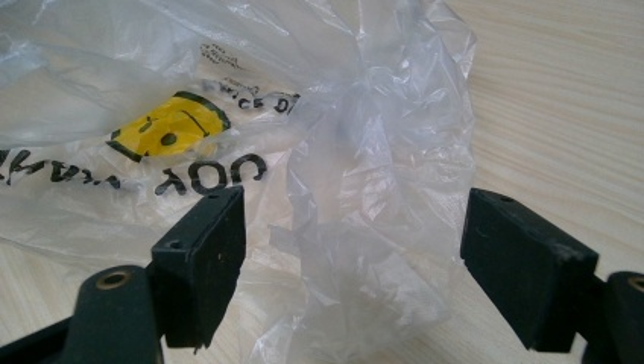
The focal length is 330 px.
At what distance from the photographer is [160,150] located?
23.5cm

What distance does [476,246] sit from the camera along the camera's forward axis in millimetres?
92

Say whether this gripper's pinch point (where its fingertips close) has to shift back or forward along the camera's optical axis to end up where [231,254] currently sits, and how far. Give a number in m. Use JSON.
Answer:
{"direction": "back", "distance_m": 0.023}

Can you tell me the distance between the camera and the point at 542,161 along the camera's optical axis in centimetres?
20.0

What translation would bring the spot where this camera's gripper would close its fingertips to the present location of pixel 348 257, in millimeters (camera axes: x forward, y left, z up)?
(65, -6, -34)

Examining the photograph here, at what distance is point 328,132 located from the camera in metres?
0.223

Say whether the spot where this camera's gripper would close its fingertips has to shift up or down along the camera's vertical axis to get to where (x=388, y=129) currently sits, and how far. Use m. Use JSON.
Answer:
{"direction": "up", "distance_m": 0.041}

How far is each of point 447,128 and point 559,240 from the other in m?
0.151

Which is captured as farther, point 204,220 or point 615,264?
point 615,264

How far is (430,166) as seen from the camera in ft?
0.665

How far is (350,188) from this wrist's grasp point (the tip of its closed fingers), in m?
0.090

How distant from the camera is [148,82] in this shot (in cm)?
27.4

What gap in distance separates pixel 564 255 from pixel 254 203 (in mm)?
167

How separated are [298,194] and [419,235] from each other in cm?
7.5

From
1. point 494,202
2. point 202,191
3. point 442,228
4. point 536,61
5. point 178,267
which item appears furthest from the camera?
point 536,61

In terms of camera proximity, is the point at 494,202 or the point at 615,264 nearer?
the point at 494,202

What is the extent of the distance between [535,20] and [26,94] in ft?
1.488

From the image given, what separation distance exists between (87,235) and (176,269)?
7.41 inches

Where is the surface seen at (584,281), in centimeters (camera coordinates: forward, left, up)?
(6.4, -5.1, -2.0)

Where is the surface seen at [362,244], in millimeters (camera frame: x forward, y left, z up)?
(181, -22, -35)

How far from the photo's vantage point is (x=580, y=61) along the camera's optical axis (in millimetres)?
246

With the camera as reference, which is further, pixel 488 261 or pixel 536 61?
pixel 536 61

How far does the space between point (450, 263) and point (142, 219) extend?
0.187 m

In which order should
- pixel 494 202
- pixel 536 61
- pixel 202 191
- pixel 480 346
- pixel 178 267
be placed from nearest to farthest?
pixel 178 267 → pixel 494 202 → pixel 480 346 → pixel 202 191 → pixel 536 61

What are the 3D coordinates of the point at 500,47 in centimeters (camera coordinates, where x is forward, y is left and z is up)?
(26.7, -14.6, 10.9)

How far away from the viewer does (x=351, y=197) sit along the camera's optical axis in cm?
19.8

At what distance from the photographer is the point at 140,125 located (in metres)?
0.248
